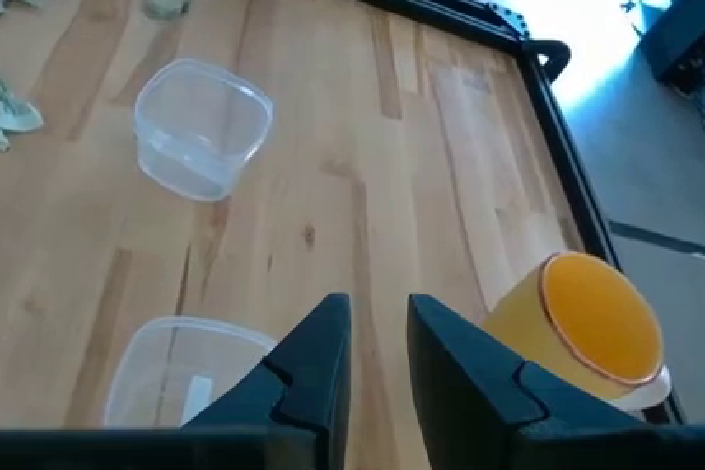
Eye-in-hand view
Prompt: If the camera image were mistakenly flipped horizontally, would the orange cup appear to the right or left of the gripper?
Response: Left

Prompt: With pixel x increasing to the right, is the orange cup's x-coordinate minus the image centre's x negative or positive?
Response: Positive

